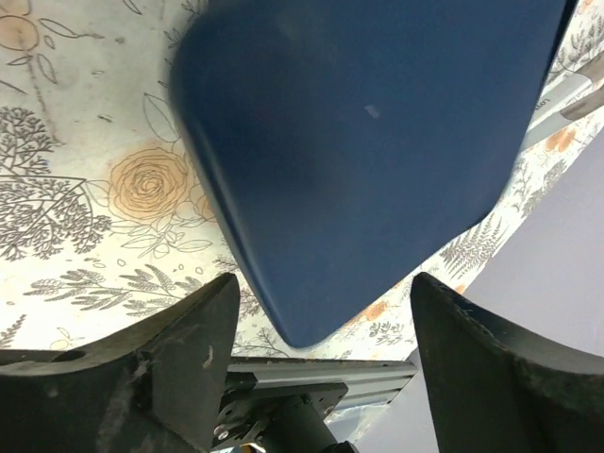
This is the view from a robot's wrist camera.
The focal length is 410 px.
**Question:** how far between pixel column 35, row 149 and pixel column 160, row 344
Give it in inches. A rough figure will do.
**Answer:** 5 in.

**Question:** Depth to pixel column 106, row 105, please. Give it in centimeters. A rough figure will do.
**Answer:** 17 cm.

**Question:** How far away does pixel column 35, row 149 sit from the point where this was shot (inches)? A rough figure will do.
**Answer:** 6 in.

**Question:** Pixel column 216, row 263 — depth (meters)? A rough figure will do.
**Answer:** 0.26 m.

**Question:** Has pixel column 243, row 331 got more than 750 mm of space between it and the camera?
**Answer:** No.

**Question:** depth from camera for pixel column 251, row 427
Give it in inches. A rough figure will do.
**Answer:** 15 in.

